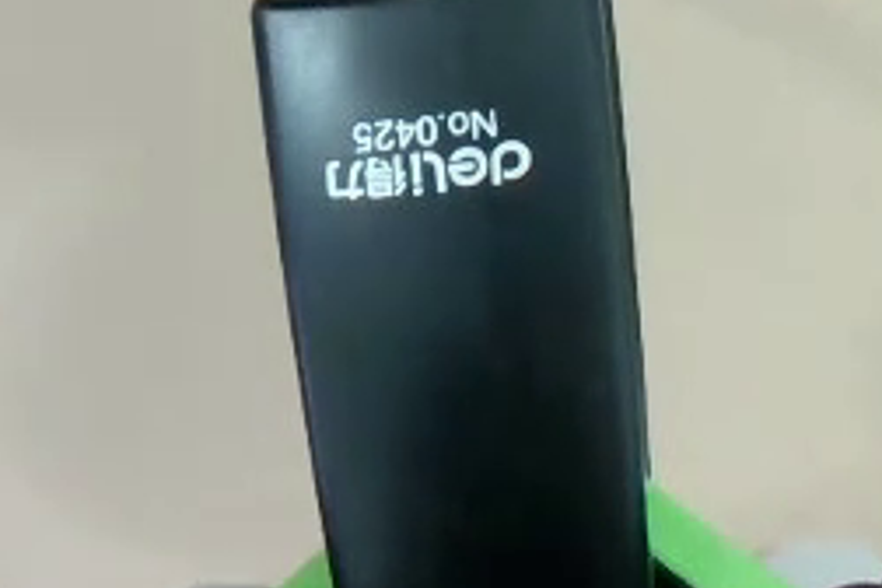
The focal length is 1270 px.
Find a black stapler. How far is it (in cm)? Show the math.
Location: (453, 383)
Opposite edges: (305, 417), (643, 384)
Apparent size = √((643 - 305)² + (417 - 384)²) = 340 px
True size ≈ 2.9 cm
Distance from the camera = focal length · true size / apparent size = 1270 · 2.9 / 340 = 10.8 cm
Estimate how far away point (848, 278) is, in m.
0.415
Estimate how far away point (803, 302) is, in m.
0.417
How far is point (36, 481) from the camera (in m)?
0.421
